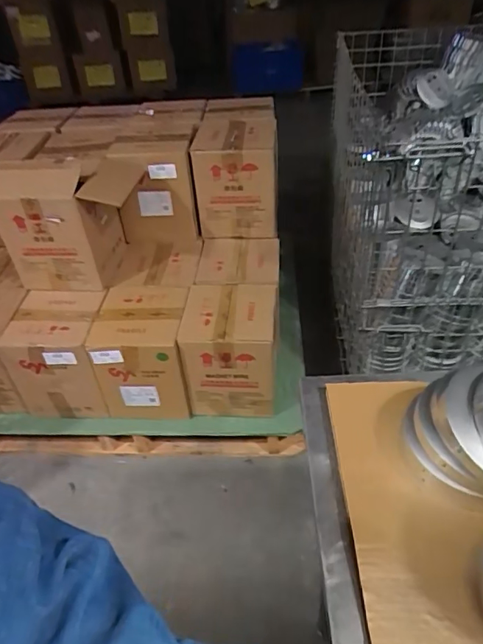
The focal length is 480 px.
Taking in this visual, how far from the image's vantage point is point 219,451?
1297mm

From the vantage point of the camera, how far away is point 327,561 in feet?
1.410

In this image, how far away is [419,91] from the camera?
5.047ft

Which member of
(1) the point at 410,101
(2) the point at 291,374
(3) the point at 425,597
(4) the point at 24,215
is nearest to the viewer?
(3) the point at 425,597

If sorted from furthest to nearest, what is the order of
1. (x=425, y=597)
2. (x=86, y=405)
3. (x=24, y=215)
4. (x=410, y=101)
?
(x=410, y=101), (x=86, y=405), (x=24, y=215), (x=425, y=597)

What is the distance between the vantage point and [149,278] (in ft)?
4.284

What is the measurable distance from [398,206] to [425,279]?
13.19 inches

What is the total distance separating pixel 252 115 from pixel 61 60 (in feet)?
5.307

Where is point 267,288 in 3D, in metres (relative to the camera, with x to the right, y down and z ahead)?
(0.067, -0.086, 1.236)

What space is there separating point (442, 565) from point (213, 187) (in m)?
1.107

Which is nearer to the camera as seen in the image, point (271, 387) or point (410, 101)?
point (271, 387)

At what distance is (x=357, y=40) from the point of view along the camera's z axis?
5.470 feet

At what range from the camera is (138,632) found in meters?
0.286

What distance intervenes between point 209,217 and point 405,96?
2.557 ft

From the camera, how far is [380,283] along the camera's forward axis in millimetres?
1168

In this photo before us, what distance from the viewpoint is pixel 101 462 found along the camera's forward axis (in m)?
1.288

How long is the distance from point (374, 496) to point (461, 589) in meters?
0.099

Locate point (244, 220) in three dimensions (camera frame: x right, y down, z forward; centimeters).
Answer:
(1.0, -29.4, 140.2)

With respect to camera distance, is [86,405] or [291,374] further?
[291,374]

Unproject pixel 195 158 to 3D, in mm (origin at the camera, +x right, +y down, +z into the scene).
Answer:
(-119, -424, 1248)

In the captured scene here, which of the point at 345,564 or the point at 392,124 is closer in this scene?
the point at 345,564

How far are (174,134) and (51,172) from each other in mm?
381

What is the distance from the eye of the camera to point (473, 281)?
44.56 inches
